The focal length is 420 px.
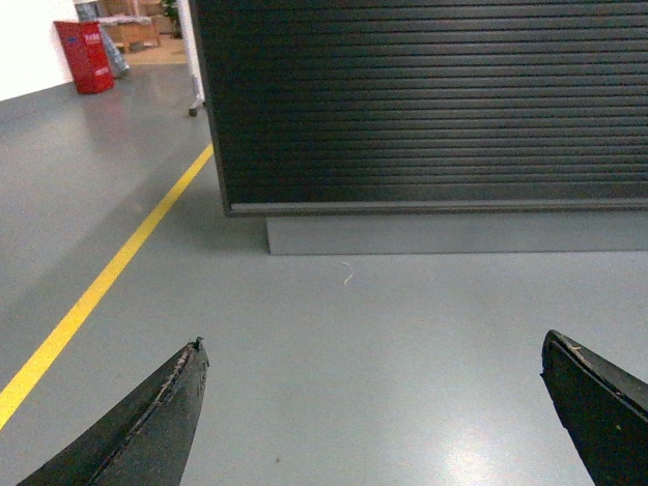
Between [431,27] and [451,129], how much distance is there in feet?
0.73

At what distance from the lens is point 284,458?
0.68 m

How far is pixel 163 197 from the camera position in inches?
63.48

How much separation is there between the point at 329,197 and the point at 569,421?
98.8cm

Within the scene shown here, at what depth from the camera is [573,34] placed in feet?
2.82

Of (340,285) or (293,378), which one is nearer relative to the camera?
(293,378)

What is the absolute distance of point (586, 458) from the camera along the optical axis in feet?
0.27

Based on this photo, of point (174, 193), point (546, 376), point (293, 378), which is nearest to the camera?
point (546, 376)

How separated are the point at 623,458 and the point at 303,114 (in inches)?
37.72

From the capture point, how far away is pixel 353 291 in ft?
3.43

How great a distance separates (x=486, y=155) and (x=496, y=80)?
172mm

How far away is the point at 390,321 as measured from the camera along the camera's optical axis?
944 mm

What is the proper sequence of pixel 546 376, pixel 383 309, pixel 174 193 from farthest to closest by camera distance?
pixel 174 193 > pixel 383 309 > pixel 546 376

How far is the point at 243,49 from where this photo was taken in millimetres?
904

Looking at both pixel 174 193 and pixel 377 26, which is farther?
pixel 174 193

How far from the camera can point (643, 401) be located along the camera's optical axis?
71 millimetres

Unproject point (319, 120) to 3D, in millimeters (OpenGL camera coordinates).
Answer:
(-9, 284, -969)

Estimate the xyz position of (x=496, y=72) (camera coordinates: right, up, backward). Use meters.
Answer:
(0.376, 0.375, -0.901)

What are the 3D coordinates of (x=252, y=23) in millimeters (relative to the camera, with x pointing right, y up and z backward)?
(-149, 460, -876)

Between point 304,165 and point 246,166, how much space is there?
0.473 ft

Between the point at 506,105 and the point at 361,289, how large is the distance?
0.55 metres

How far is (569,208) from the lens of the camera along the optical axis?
41.61 inches
